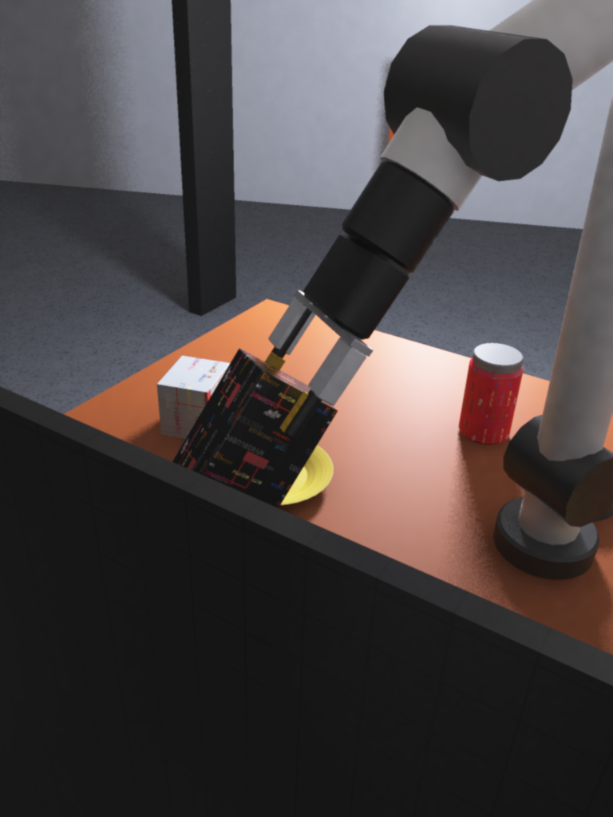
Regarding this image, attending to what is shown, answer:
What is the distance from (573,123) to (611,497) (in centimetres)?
373.4

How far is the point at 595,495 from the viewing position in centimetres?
81.3

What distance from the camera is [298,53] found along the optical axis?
13.282 ft

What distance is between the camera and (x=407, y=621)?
43.0cm

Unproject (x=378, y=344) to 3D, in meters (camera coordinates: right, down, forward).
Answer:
(0.135, -0.120, 1.372)

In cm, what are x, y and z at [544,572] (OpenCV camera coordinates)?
(27.8, 19.1, 85.6)

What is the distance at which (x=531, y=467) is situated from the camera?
831 mm

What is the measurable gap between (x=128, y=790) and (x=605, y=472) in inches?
24.14

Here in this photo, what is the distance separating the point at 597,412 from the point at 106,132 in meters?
4.33

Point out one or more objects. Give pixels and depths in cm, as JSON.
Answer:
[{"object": "jar", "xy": [491, 393], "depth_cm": 104.8}]

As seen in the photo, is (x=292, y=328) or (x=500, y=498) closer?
(x=292, y=328)

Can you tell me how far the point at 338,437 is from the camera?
110.3cm

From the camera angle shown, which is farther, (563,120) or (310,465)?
(310,465)

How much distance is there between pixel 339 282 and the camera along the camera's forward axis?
21.62 inches

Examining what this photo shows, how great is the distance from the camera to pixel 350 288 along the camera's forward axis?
20.94 inches

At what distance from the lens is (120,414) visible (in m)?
1.14

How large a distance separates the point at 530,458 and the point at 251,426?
407mm

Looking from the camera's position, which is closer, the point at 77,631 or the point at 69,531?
the point at 69,531
